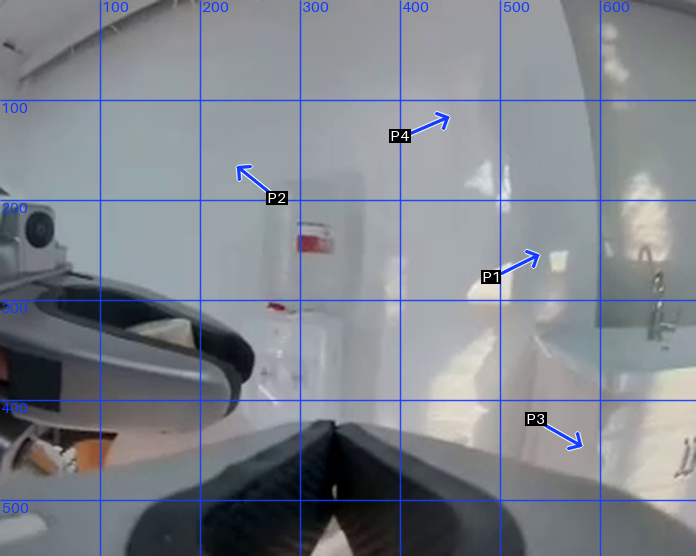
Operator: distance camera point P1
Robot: 1.22 m
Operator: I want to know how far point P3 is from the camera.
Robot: 0.80 m
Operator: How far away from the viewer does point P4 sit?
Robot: 1.28 m
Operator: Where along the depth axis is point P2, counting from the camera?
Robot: 1.49 m
